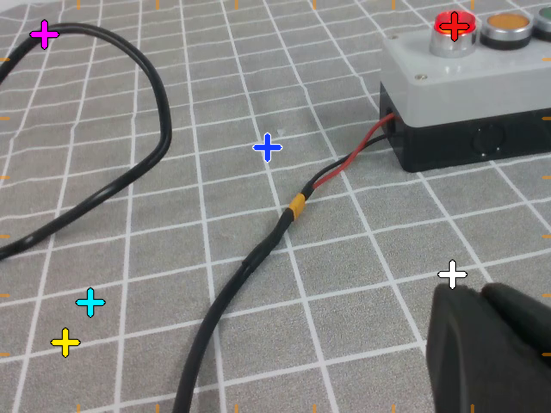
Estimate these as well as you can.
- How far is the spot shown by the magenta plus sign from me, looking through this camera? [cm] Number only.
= 34.0
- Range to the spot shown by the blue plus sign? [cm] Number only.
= 38.9
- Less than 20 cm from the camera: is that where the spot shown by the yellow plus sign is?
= No.
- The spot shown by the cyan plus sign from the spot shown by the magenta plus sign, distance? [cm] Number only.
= 17.8
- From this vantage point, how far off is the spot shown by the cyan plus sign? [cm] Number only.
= 29.4
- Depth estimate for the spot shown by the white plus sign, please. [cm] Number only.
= 28.0
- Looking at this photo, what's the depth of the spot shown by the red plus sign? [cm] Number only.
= 31.4
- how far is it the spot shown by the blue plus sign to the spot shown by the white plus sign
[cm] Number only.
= 16.9
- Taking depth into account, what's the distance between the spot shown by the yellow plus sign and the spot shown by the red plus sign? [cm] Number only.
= 28.5
